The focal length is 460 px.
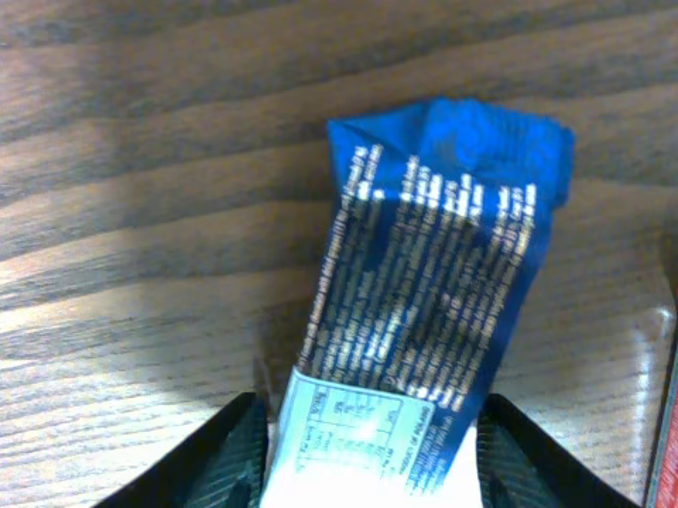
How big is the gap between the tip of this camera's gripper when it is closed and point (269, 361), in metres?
0.023

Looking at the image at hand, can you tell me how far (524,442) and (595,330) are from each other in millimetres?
33

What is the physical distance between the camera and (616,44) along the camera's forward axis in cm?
7.1

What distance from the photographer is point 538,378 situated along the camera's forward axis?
0.093 m

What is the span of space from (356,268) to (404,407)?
2.6 cm

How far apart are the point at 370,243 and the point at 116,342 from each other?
6.2 cm

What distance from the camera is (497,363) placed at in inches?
2.88

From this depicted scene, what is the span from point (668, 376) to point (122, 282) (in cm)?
11.3

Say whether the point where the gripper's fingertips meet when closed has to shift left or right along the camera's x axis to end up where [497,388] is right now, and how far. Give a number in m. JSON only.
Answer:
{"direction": "right", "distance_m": 0.028}

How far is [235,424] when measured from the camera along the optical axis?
80 mm

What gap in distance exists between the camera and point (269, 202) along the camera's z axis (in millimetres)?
84

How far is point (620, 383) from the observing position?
0.092m

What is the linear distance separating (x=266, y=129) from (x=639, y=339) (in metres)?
0.083

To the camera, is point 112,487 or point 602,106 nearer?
point 602,106

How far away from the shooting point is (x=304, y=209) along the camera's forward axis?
0.084 m

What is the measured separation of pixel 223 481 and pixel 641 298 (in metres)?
0.083

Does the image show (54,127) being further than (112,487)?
No

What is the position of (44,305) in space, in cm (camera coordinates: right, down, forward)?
(-5.9, 1.0, 9.6)

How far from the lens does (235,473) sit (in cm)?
8.0

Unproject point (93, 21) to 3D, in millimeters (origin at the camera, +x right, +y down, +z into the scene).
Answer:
(-40, -38, 76)

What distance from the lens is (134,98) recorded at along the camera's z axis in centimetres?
8.0

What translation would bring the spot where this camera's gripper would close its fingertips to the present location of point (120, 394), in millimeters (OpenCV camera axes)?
(-52, -3, 7)

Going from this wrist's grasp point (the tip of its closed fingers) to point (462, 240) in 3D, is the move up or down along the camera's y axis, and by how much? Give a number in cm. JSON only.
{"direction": "up", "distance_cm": 3.6}

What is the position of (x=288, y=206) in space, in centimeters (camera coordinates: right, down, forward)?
(-0.9, -0.9, 8.4)
